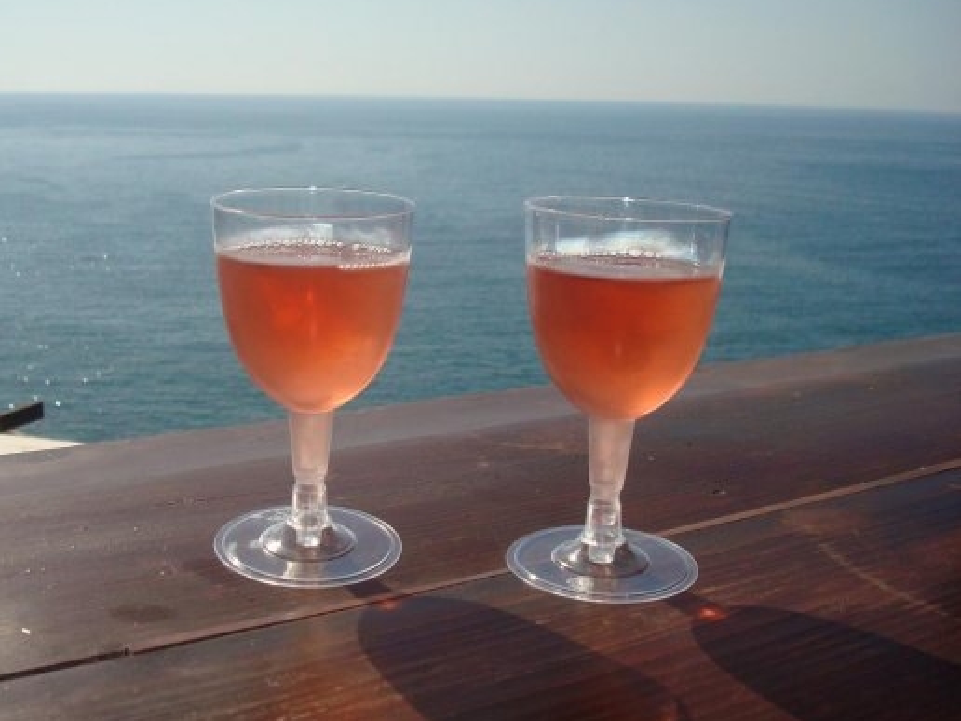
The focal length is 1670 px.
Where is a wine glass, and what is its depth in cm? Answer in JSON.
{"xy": [615, 369], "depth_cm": 54.2}
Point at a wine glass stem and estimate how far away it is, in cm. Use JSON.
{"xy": [606, 487], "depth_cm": 56.5}
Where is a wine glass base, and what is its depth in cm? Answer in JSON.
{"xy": [602, 578], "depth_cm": 54.4}
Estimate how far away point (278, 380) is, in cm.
55.7
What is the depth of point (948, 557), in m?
0.558
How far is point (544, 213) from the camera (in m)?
0.546
